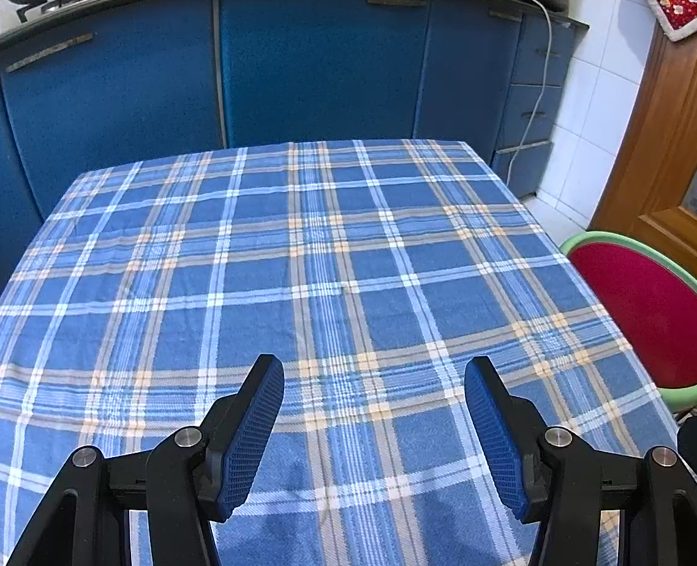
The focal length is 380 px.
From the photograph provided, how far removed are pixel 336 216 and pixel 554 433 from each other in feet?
0.972

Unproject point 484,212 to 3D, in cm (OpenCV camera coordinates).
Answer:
(13.7, -7.1, 36.0)

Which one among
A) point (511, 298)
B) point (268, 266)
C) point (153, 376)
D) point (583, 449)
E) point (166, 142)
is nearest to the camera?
point (583, 449)

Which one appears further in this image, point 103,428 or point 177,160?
point 177,160

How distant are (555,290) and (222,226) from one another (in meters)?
0.301

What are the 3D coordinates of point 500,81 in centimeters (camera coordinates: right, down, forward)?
(43.1, -58.0, 91.0)

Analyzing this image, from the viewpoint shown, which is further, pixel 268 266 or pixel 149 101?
pixel 149 101

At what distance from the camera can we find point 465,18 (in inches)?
27.90

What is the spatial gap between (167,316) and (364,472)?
0.177m

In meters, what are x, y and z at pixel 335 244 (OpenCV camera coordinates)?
(-0.011, -0.033, 0.321)

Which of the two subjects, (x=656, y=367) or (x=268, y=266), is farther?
(x=656, y=367)

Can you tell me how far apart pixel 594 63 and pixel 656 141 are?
369mm

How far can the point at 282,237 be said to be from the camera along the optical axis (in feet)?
1.069

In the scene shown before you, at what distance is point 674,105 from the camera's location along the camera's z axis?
2.444 feet

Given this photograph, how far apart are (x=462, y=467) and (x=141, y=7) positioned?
0.671m

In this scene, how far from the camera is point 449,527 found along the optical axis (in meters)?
0.160

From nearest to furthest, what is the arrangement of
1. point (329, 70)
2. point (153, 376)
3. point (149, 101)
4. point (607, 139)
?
point (153, 376) → point (149, 101) → point (329, 70) → point (607, 139)

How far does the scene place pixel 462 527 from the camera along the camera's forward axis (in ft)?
0.524

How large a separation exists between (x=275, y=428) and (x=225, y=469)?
139 mm

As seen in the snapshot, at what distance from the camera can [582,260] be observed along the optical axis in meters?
0.397

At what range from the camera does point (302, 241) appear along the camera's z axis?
0.323 metres

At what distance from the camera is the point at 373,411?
8.32 inches

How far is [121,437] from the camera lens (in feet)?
0.616
